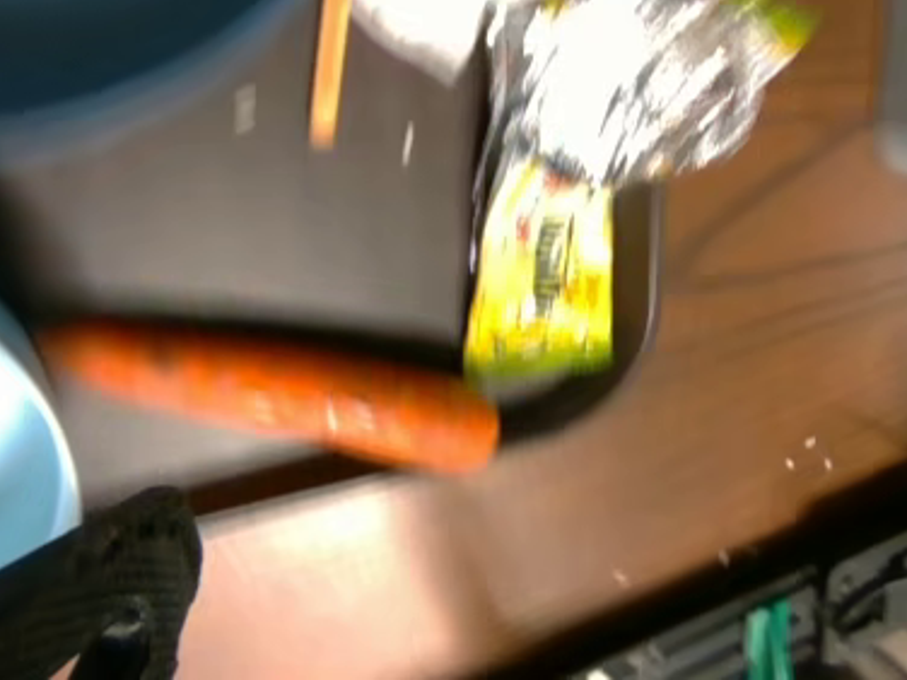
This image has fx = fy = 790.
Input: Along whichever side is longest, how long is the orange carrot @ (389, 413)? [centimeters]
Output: 13.2
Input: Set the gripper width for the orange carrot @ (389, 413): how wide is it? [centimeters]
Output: 2.6
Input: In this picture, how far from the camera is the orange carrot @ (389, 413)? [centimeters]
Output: 23.4
